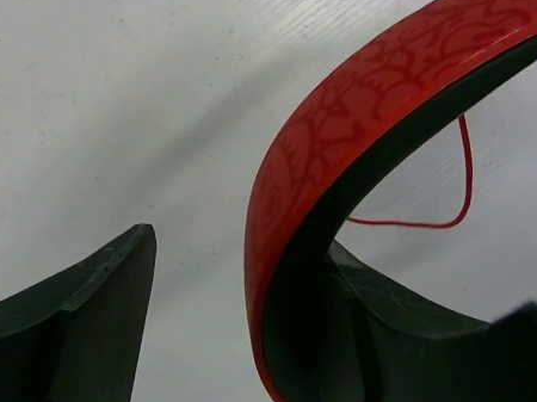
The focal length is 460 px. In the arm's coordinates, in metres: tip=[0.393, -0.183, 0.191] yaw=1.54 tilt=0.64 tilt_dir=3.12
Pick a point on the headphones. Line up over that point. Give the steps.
Headphones: pixel (438, 62)
Going straight down, the gripper lands at: (235, 142)
Gap right in the image: about 0.041 m
Gap up in the image: about 0.052 m
Image right, in the arm's axes = (cos(yaw), sin(yaw)) = (cos(1.54), sin(1.54)) = (0.031, 1.000)
Image up, in the arm's axes = (-sin(yaw), cos(yaw)) = (-1.000, 0.031)
Move = gap right * image right + gap up * image up = 0.041 * (0.031, 1.000) + 0.052 * (-1.000, 0.031) = (-0.051, 0.043) m
New position = tip + move = (0.393, -0.183) + (-0.051, 0.043) = (0.342, -0.140) m
Length of the move = sqrt((-0.051)^2 + 0.043^2) = 0.067 m
Lined up before the move (within 0.02 m)? 0.067 >= 0.02, so no
